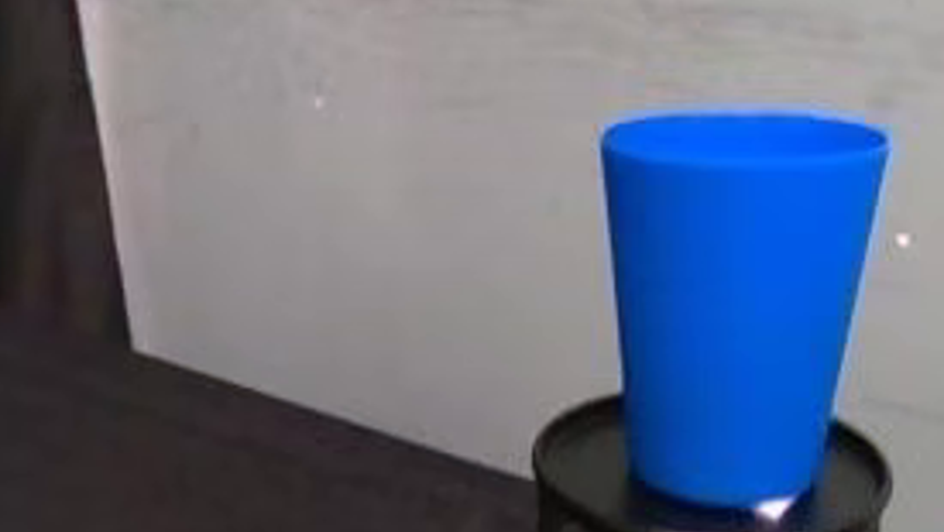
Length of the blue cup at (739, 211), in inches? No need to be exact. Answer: ~4 inches
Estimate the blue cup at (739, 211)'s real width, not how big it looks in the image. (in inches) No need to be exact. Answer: ~2 inches
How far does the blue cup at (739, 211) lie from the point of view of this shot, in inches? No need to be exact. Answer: ~11 inches
